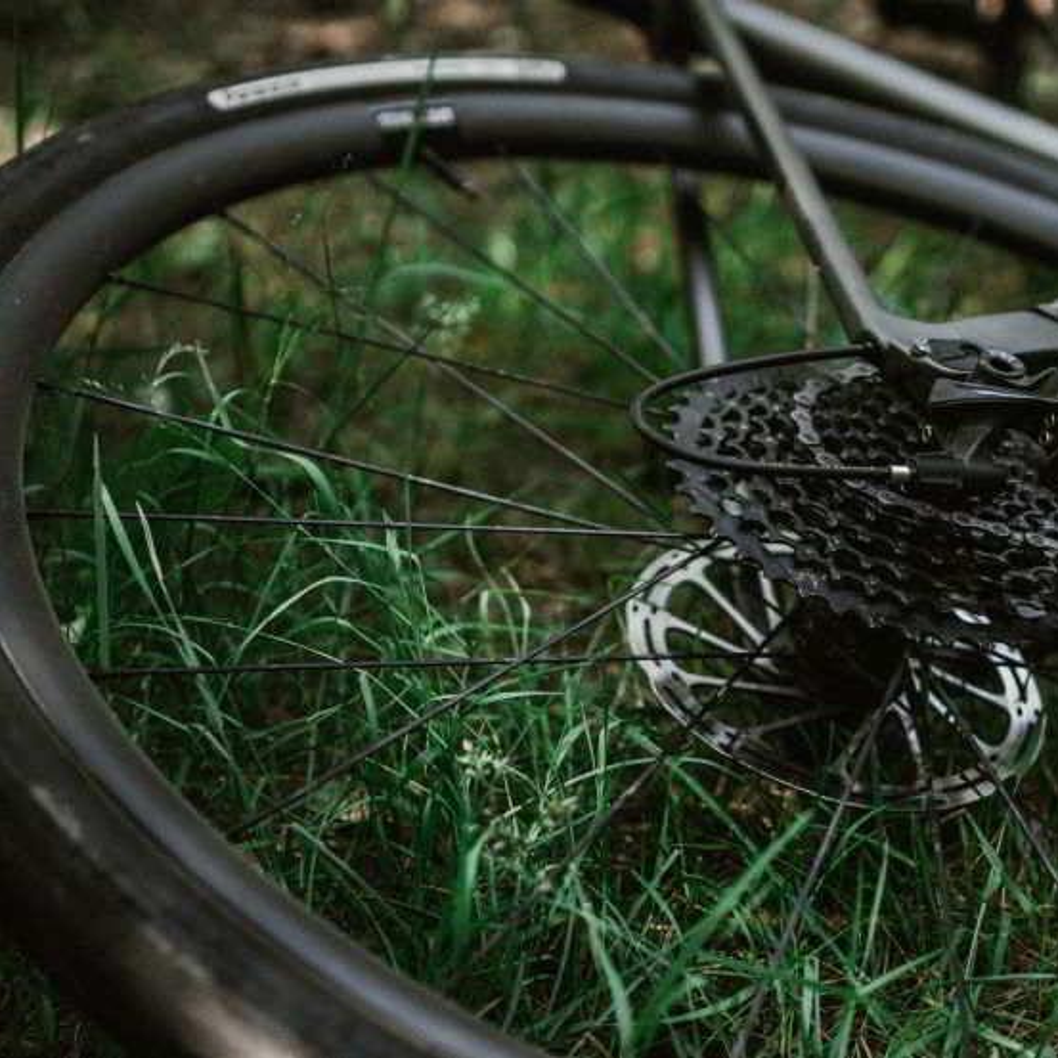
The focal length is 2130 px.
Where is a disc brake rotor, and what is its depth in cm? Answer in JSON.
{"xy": [829, 687], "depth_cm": 80.7}
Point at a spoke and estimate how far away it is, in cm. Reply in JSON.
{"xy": [402, 662], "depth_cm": 73.0}
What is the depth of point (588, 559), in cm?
99.6
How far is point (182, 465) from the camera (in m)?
0.878
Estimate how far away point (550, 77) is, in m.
0.948
